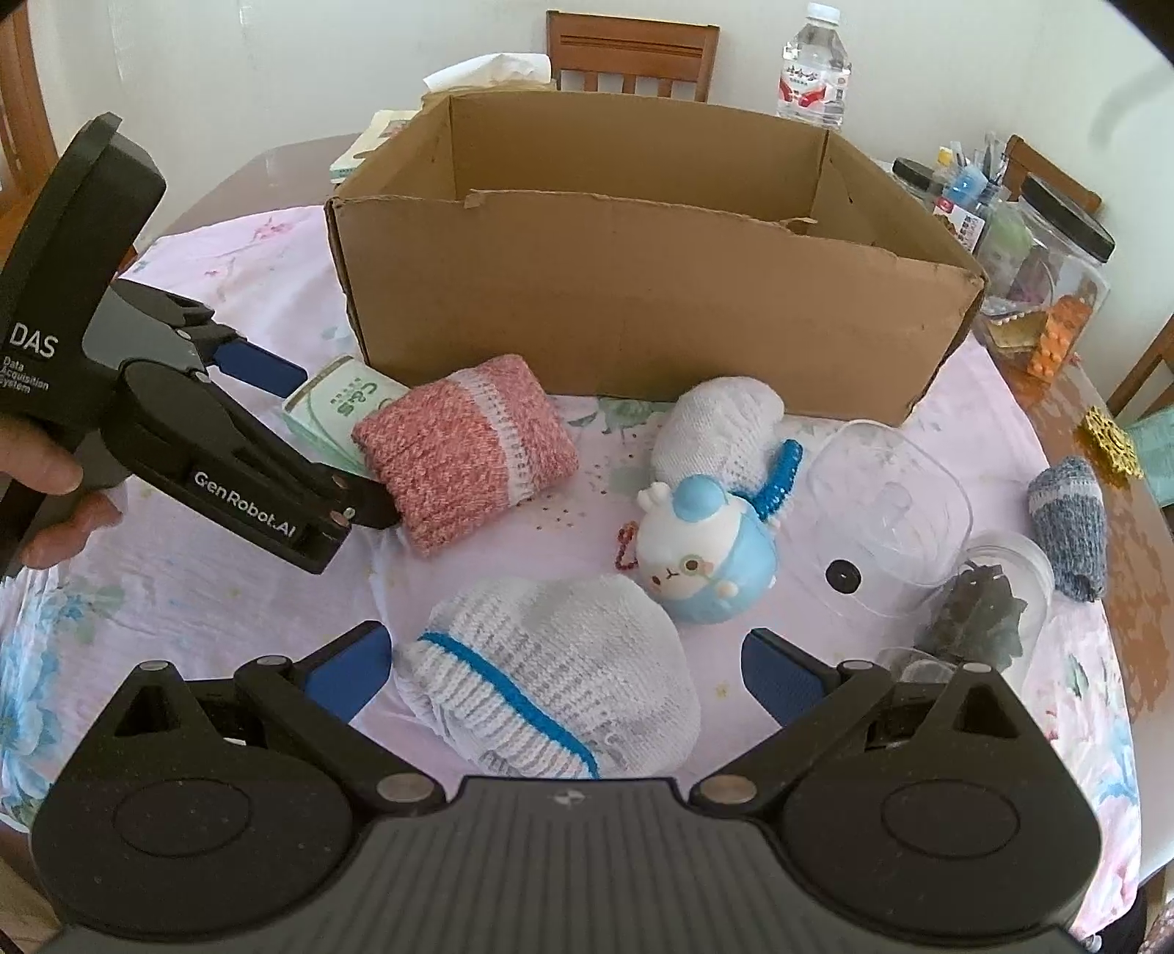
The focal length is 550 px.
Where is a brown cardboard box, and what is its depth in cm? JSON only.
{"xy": [646, 279], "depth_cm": 20.2}
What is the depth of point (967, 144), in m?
0.91
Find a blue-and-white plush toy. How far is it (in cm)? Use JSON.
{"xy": [704, 551], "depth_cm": 16.6}
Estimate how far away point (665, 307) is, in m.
0.21
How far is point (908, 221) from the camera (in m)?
0.23
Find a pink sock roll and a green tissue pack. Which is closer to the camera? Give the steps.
Pink sock roll: at (469, 456), depth ~ 19.2 cm
Green tissue pack: at (334, 400), depth ~ 23.2 cm
Depths: 19.2 < 23.2
Closer to the camera: pink sock roll
